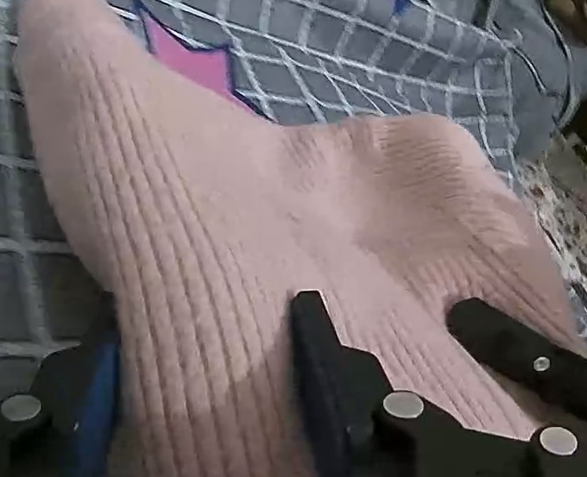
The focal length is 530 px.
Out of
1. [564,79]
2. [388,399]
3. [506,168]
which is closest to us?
[388,399]

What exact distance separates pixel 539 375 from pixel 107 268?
140 millimetres

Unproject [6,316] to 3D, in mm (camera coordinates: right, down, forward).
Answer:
(-84, 25, 142)

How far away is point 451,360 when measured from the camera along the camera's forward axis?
0.465 ft

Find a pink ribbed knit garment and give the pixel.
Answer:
(261,193)

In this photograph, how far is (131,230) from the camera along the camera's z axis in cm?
12.6

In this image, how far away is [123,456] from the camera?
0.331ft

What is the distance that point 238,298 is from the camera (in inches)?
4.71

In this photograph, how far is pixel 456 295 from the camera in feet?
0.621

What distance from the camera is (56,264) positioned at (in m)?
0.166

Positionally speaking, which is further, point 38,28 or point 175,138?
point 38,28

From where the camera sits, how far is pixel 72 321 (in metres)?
0.157

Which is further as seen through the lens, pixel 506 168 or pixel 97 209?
pixel 506 168

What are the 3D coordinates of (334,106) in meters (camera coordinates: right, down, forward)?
(0.031, -0.094, 0.375)

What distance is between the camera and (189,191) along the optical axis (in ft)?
0.457

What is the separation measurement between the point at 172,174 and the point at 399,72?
0.406 metres

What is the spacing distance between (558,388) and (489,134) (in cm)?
46.2

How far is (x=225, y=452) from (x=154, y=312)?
0.114ft
